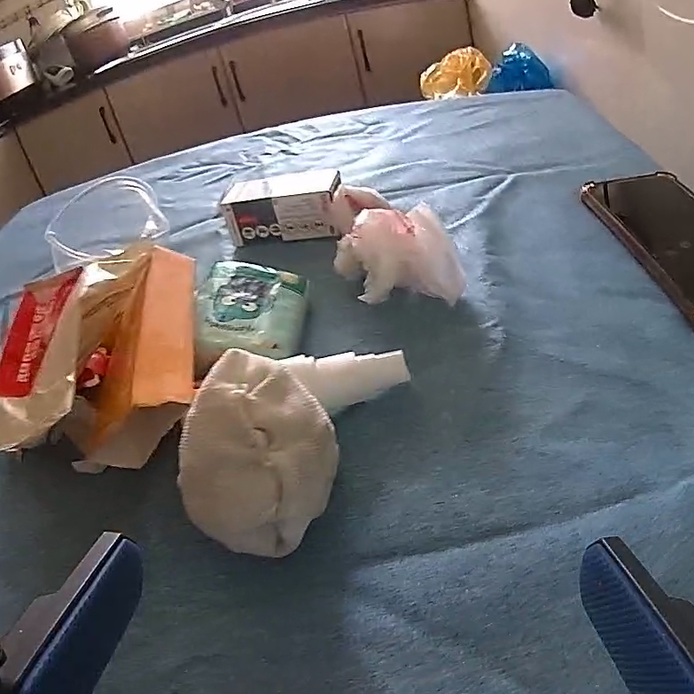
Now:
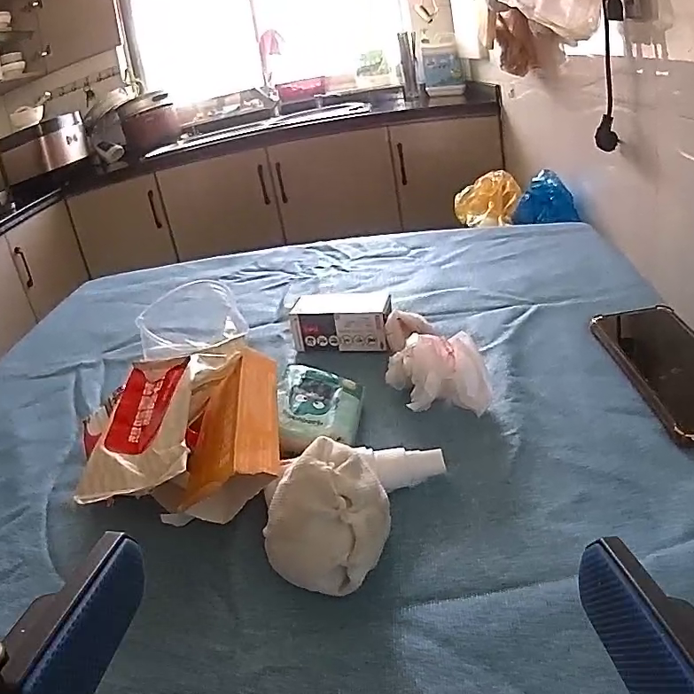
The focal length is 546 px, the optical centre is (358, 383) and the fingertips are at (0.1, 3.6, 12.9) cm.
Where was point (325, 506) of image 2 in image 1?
[237, 446]
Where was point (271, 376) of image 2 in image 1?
[187, 278]
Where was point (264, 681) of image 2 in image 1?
[188, 674]
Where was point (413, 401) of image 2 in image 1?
[367, 293]
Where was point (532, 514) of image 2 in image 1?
[521, 431]
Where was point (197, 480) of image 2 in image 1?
[102, 419]
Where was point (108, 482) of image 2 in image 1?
out of view
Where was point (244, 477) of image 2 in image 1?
[147, 410]
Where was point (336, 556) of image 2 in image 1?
[260, 509]
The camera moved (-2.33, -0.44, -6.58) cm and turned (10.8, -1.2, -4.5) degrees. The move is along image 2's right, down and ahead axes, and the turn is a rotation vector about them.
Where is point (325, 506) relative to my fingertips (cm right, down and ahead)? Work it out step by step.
Same point in image 1: (237, 446)
Lens distortion: small
Without the rotation = (237, 446) rotated by (-10.8, 1.2, 4.5) degrees = (236, 543)
Disparity in x = 236 - 325 = -89 px
Pixels from centre = 236 - 358 = -122 px
Depth = (focal length * move right - pixels from centre * move ahead) / disparity = (546 * (-2.33) - (-122) * (-6.58)) / (-89) = (-1272.18 - 802.76) / (-89) = -2074.94 / (-89) = 23.3 cm
Right of the camera: about -1.5 cm
Down from the camera: about 5.4 cm
From the fingertips = (right, down, depth) - fingertips = (-1.5, 5.4, 23.3) - (0.1, 3.6, 12.9) = (-1.6, 1.8, 10.4) cm
Between the fingers? no
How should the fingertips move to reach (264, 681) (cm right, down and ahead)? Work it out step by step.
Same point in image 1: (188, 674)
Lens distortion: large, but it has little effect on this depth
Without the rotation = (188, 674) rotated by (-10.8, 1.2, 4.5) degrees = (150, 803)
Disparity in y = 803 - 681 = 122 px
Pixels from centre = 803 - 383 = 420 px
Depth = (focal length * move down - pixels from centre * move ahead) / disparity = (546 * (-0.44) - 420 * (-6.58)) / 122 = (-240.24 - (-2763.6)) / 122 = 2523.36 / 122 = 20.7 cm
Right of the camera: about -4.0 cm
Down from the camera: about 12.8 cm
From the fingertips = (right, down, depth) - fingertips = (-4.0, 12.8, 20.7) - (0.1, 3.6, 12.9) = (-4.1, 9.2, 7.8) cm
Between the fingers? no
